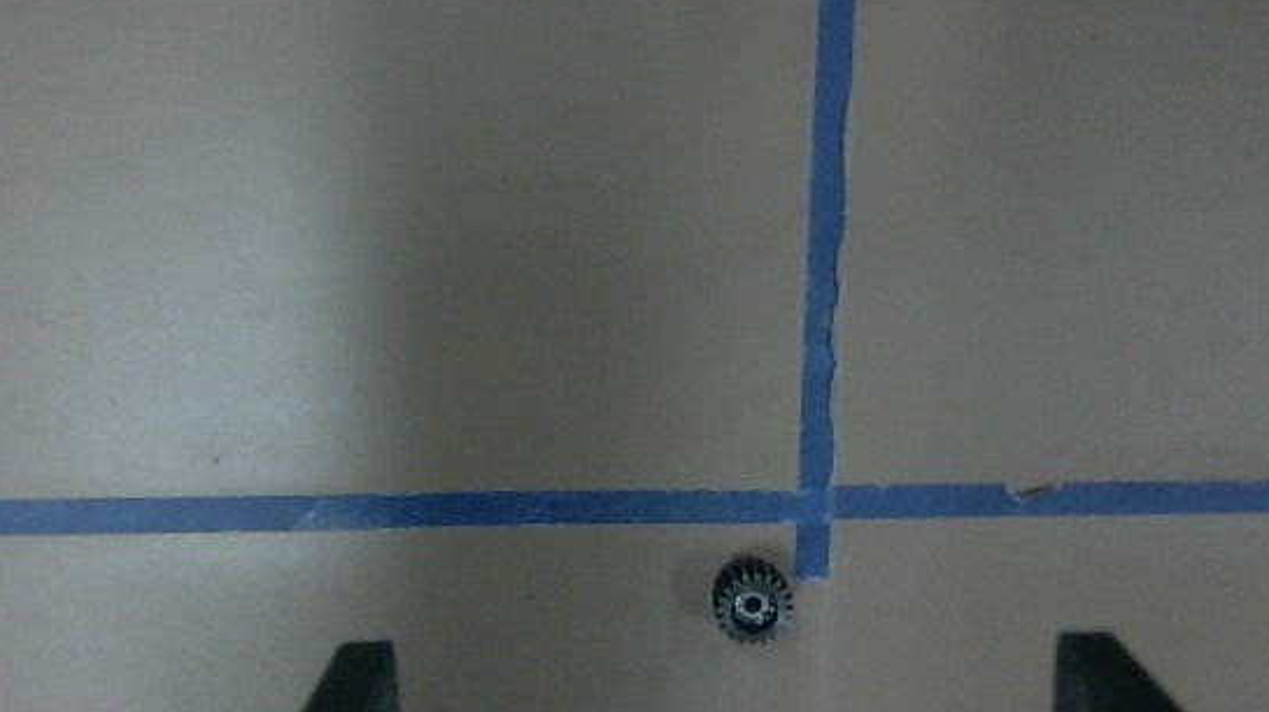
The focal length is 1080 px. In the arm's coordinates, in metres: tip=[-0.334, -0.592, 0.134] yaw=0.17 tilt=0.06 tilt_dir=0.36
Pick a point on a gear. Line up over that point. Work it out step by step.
Gear: pixel (750, 592)
Spot straight below the gripper: (652, 429)
Gap right in the picture ≈ 0.026 m
Gap up in the picture ≈ -0.045 m
Picture right, in the arm's axes = (cos(yaw), sin(yaw)) = (cos(0.17), sin(0.17)) = (0.986, 0.169)
Picture up, in the arm's axes = (-sin(yaw), cos(yaw)) = (-0.169, 0.986)
Move = gap right × picture right + gap up × picture up = 0.026 × (0.986, 0.169) + (-0.045) × (-0.169, 0.986) = (0.033, -0.040) m
New position = tip + move = (-0.334, -0.592) + (0.033, -0.040) = (-0.301, -0.632) m
Length of the move = √(0.033² + (-0.040)²) = 0.052 m
Lined up before the move (within 0.02 m)? 0.052 ≥ 0.02, so no
